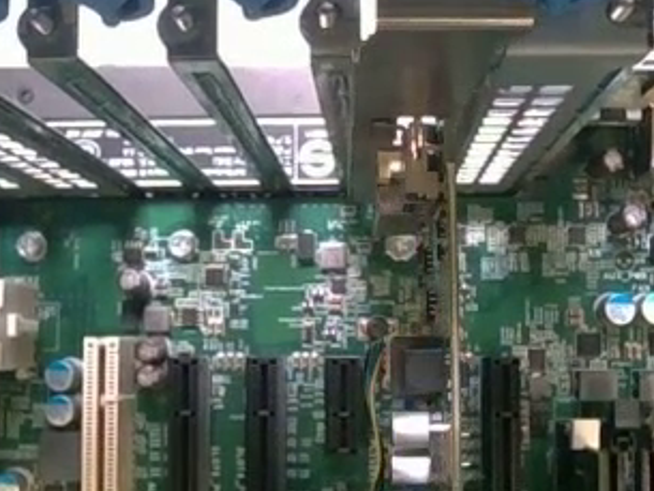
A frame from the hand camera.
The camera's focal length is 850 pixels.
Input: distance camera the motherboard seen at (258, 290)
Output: Depth: 9.0 inches.
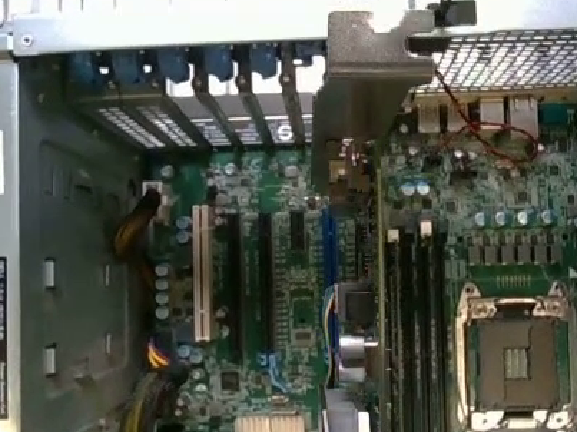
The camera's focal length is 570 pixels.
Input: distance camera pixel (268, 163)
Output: Depth: 14.7 inches.
